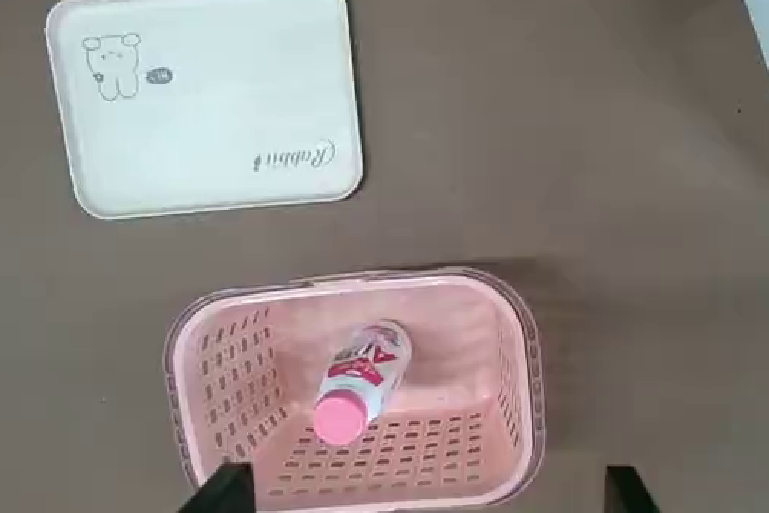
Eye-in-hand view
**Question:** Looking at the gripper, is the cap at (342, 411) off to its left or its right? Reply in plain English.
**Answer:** Horizontally, the cap at (342, 411) is offset from the gripper to the left.

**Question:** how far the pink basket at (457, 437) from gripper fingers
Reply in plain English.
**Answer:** The distance from the fingertips to the pink basket at (457, 437) is 0.444 meters.

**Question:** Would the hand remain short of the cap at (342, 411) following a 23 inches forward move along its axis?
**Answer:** No.

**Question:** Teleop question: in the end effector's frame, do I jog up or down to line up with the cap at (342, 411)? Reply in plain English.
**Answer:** In the gripper frame, the vertical direction toward the cap at (342, 411) is down.

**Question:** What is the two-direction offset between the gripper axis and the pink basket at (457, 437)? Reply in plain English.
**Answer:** In the end effector's frame, pointing the fingers straight at the pink basket at (457, 437) calls for a shift of 0.007 meters left and 0.158 meters down.

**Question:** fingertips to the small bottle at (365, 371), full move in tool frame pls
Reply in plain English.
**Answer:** Using the gripper's own axes, the move from the fingertips to the small bottle at (365, 371) is 0.079 meters left, 0.065 meters down and 0.326 meters forward.

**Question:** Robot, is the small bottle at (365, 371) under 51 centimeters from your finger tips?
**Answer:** Yes.

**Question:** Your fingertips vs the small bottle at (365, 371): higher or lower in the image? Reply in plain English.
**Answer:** The fingertips are lower in the image.

